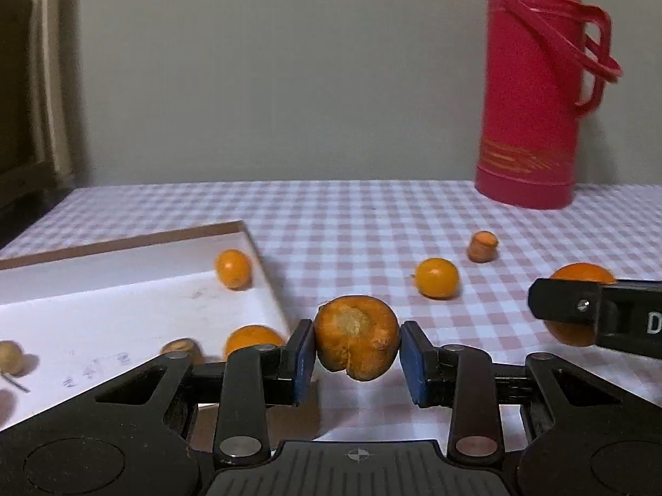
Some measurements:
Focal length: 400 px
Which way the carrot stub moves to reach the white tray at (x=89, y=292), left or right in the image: left.
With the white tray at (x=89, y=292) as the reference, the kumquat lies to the right in the picture.
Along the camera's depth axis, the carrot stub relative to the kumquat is closer.
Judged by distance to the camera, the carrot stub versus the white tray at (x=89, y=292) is closer.
